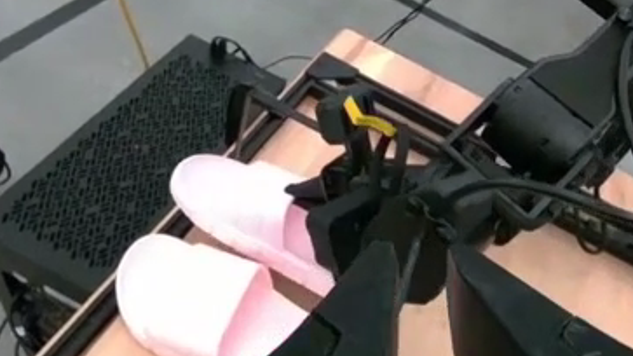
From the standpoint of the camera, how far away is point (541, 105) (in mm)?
350

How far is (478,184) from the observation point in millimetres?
331

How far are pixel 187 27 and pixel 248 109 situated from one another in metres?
1.574

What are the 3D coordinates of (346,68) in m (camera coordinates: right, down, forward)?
(0.046, -0.163, 0.840)

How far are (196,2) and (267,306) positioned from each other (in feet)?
6.646

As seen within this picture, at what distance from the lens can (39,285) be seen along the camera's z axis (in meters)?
0.939

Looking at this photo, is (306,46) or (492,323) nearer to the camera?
(492,323)

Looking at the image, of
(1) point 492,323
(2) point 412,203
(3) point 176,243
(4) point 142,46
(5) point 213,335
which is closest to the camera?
(1) point 492,323

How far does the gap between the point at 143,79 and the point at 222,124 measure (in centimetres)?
18.9

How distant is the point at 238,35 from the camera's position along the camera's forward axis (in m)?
2.231

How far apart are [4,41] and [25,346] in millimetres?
1257

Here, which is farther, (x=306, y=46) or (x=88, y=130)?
(x=306, y=46)

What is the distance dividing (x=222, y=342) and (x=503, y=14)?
2.606 meters

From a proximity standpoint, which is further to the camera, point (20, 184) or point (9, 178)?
point (9, 178)

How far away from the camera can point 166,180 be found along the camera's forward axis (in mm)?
1004

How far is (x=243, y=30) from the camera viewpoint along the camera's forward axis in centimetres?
226.0

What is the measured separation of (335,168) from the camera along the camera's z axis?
0.442 m

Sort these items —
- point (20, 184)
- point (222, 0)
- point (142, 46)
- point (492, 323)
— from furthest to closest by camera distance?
point (222, 0), point (142, 46), point (20, 184), point (492, 323)

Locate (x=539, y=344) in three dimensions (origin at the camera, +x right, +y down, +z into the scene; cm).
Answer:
(2.7, 2.0, 6.6)

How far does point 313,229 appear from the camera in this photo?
1.311 ft

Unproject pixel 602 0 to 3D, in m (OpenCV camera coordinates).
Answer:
(0.494, -0.306, 0.923)

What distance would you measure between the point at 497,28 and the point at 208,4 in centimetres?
132.6

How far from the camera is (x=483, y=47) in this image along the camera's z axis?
8.101ft
